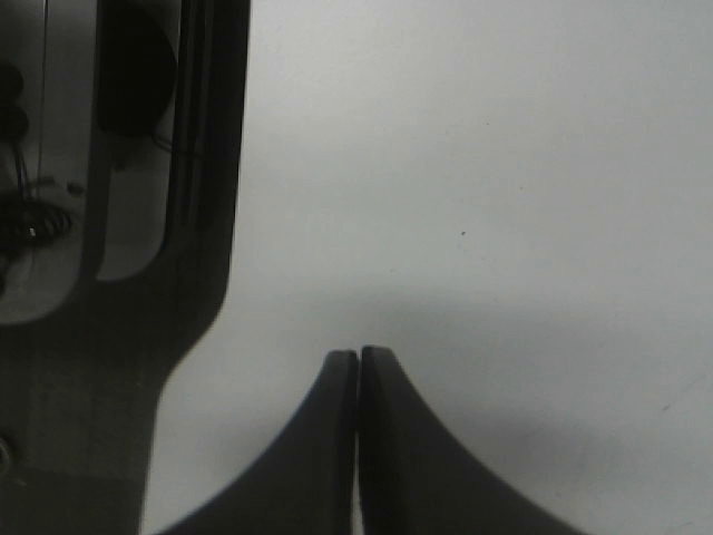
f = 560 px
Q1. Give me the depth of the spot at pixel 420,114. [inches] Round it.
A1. The depth is 9 in.

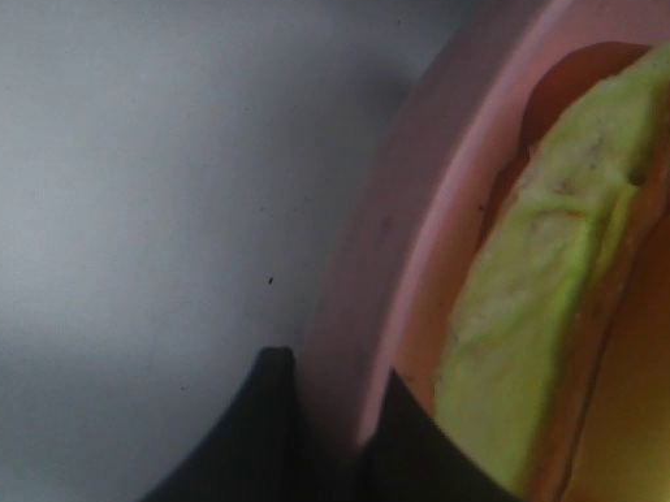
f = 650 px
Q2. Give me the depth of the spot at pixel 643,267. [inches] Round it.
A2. The depth is 5 in.

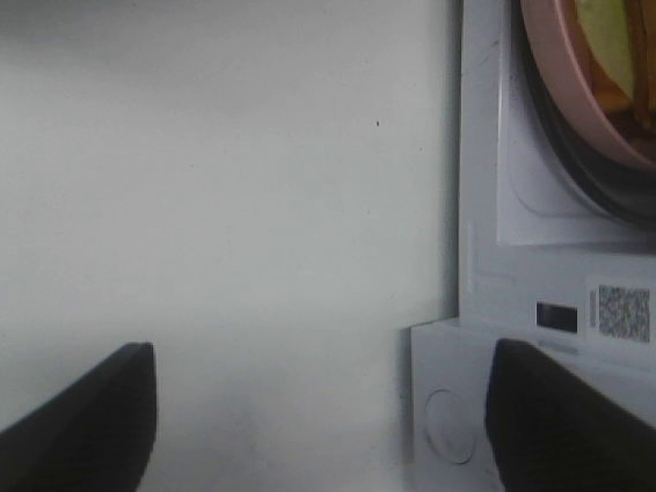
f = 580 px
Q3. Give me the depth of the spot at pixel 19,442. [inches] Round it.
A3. The depth is 3 in.

